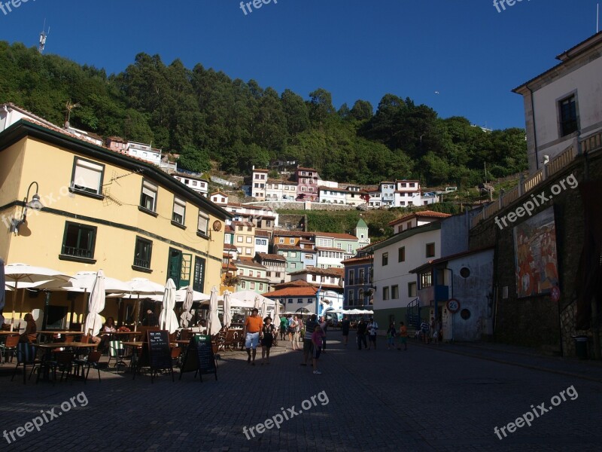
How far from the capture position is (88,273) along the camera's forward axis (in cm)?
1736

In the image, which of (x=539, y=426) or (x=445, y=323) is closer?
(x=539, y=426)

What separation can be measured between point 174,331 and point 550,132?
913 inches

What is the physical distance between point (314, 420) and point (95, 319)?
8.61 metres

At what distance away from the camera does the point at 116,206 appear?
20.9 m

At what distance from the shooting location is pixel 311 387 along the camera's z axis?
35.7ft

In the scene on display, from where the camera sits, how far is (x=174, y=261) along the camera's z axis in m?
24.9

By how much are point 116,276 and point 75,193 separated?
12.7 ft

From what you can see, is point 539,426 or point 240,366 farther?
point 240,366

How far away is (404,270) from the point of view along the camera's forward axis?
40594 millimetres

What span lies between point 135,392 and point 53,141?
13399 millimetres

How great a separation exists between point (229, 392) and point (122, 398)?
211cm

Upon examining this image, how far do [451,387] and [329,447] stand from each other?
5.93 metres

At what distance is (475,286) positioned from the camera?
94.7 ft

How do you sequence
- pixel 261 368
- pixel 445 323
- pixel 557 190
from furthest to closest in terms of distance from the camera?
pixel 445 323
pixel 557 190
pixel 261 368

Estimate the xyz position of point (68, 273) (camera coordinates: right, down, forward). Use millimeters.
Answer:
(-9324, 1889, 19016)

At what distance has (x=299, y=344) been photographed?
28.5 meters

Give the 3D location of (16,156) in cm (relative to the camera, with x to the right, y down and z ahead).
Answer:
(-1131, -277, 1884)

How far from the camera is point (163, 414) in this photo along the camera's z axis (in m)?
7.47

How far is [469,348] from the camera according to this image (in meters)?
23.9

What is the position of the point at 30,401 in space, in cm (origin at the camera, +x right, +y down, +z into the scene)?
(-475, 307, 831)

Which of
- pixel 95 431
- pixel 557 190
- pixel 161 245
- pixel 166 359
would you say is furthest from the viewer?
pixel 161 245
